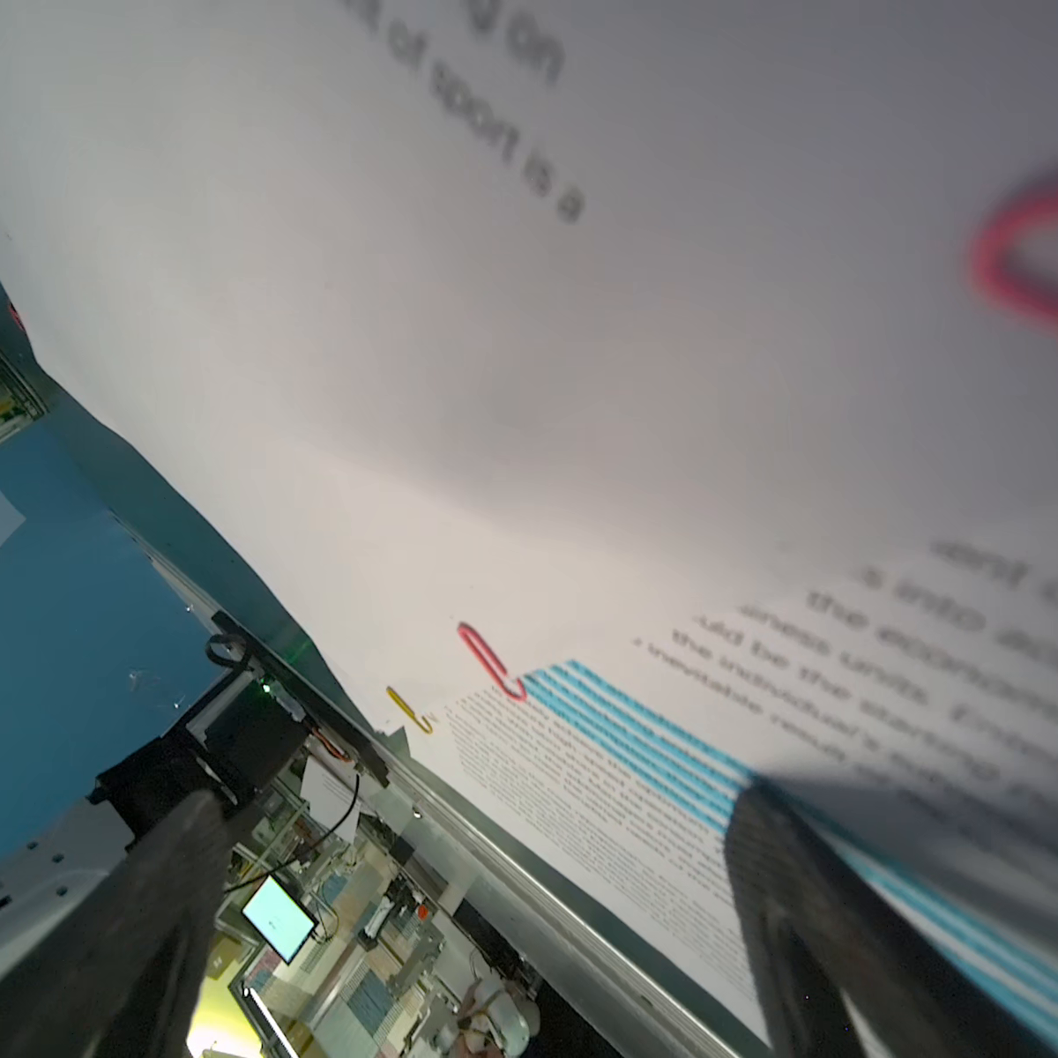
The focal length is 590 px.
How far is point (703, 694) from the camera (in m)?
0.088
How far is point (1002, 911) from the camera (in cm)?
7.5
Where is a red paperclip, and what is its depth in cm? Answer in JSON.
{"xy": [466, 633], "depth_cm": 13.5}
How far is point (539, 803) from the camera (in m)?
0.189
